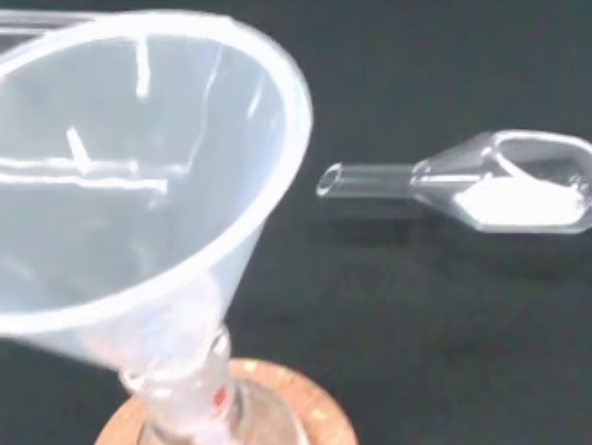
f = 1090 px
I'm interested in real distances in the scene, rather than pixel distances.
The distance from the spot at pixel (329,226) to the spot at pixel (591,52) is 14.5 cm.
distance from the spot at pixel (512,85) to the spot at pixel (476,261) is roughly 9.8 cm
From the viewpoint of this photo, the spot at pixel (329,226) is 41.2 cm away.
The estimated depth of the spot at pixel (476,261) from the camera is 39.6 cm.
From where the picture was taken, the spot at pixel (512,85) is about 45.9 cm away.
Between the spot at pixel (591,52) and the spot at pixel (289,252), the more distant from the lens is the spot at pixel (591,52).
